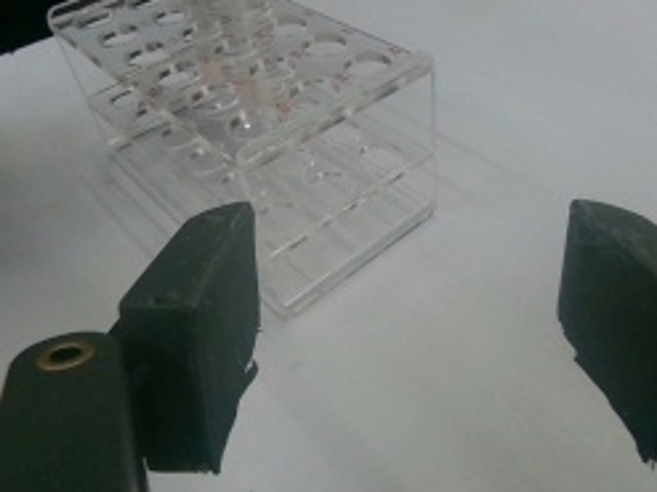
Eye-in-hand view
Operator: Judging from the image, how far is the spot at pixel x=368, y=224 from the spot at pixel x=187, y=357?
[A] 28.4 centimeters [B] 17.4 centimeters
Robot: [B] 17.4 centimeters
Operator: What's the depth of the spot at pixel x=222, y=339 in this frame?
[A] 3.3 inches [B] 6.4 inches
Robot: [A] 3.3 inches
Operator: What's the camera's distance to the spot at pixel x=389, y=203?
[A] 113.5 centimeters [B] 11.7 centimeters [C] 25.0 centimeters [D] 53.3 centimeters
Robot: [C] 25.0 centimeters
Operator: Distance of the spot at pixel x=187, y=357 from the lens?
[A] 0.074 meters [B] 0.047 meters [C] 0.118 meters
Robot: [A] 0.074 meters
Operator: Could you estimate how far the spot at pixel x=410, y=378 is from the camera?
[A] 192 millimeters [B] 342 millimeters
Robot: [A] 192 millimeters
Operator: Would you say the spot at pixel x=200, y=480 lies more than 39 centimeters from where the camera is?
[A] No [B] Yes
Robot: [A] No
